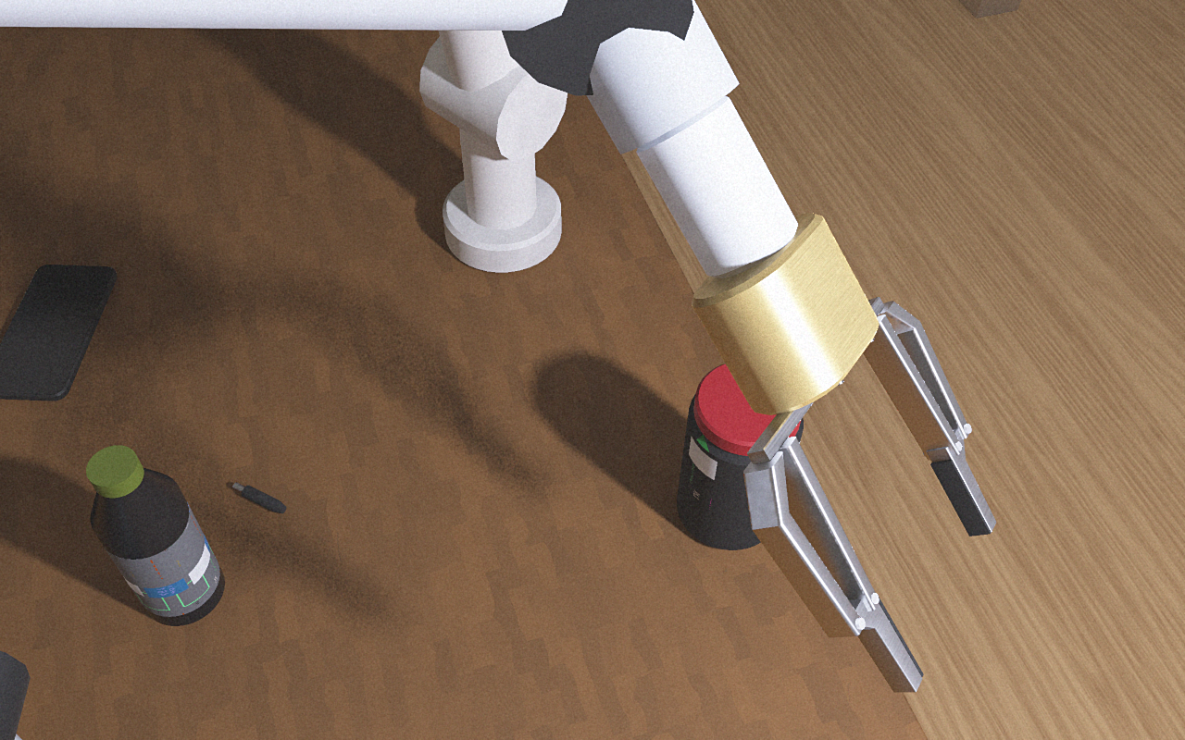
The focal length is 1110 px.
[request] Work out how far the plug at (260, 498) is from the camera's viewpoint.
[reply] Around 832 millimeters.
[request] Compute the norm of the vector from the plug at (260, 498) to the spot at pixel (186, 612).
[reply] Around 103 millimeters.
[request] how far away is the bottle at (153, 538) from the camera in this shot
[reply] Around 693 millimeters.
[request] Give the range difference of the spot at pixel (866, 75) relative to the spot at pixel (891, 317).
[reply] Around 1725 millimeters.
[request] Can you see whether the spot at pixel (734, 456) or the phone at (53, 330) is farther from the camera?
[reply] The phone at (53, 330).
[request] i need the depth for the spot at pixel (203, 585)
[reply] Around 761 millimeters.
